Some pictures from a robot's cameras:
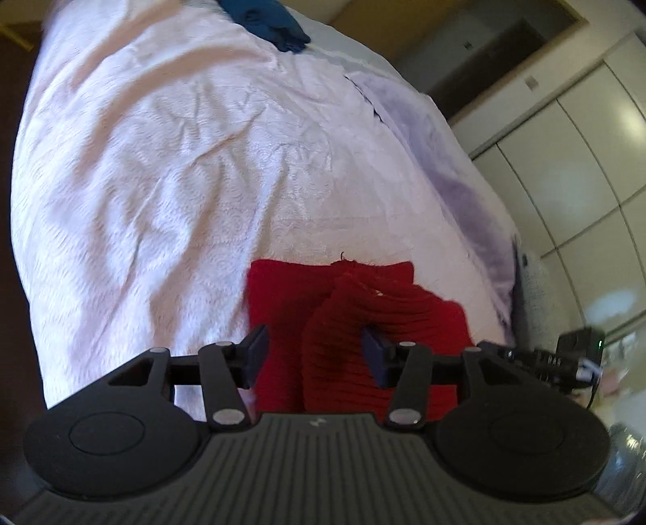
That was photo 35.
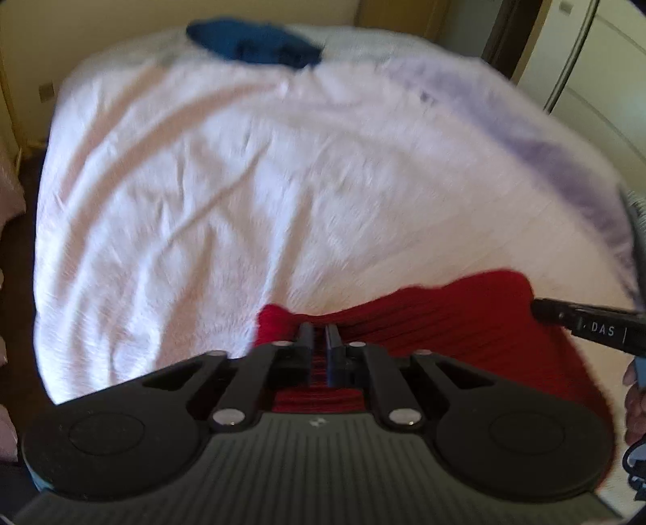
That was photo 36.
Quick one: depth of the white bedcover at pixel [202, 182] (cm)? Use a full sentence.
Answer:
The image puts the white bedcover at pixel [202, 182] at a depth of 25 cm.
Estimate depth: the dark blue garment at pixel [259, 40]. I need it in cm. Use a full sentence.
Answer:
From where the picture was taken, the dark blue garment at pixel [259, 40] is about 44 cm away.
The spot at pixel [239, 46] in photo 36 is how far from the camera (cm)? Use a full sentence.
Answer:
The camera's distance to the spot at pixel [239, 46] in photo 36 comes out to 44 cm.
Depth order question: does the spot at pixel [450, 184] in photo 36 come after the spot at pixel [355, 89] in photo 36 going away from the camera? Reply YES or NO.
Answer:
NO
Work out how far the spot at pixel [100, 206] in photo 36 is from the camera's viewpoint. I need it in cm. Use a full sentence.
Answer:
The image puts the spot at pixel [100, 206] in photo 36 at a depth of 20 cm.
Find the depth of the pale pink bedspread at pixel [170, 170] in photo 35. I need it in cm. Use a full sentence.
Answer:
The pale pink bedspread at pixel [170, 170] in photo 35 lies at roughly 18 cm from the camera.
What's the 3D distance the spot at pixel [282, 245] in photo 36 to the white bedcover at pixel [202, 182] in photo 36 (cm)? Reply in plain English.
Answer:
Straight-line distance, the spot at pixel [282, 245] in photo 36 to the white bedcover at pixel [202, 182] in photo 36: 10 cm.
